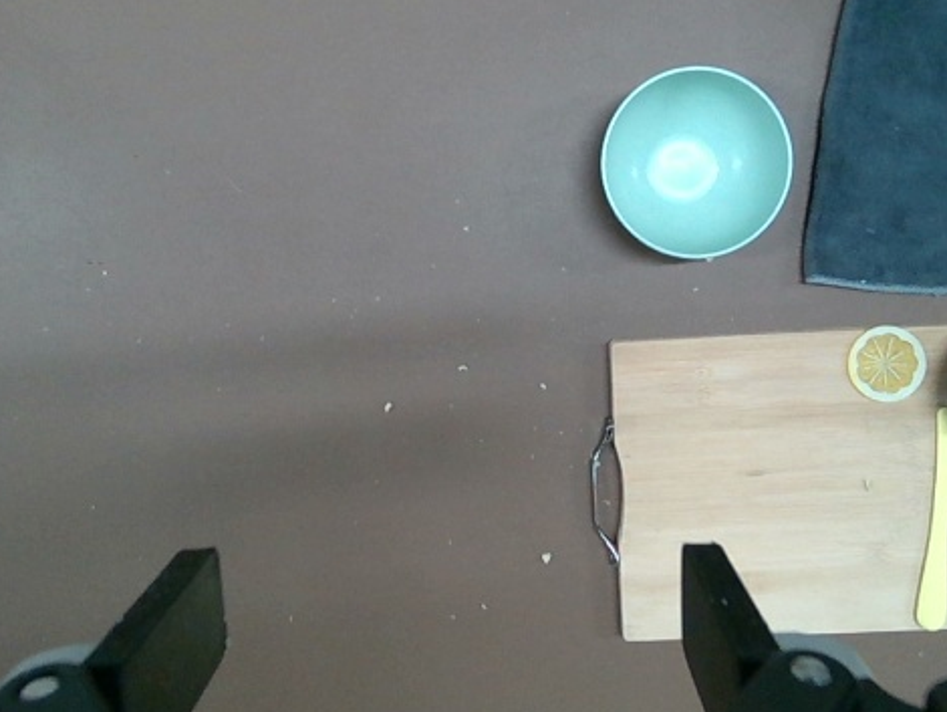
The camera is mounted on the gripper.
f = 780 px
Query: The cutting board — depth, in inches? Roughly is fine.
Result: 23 in.
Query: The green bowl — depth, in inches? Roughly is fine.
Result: 23 in.
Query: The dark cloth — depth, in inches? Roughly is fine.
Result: 23 in.
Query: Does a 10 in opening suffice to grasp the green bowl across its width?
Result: Yep.
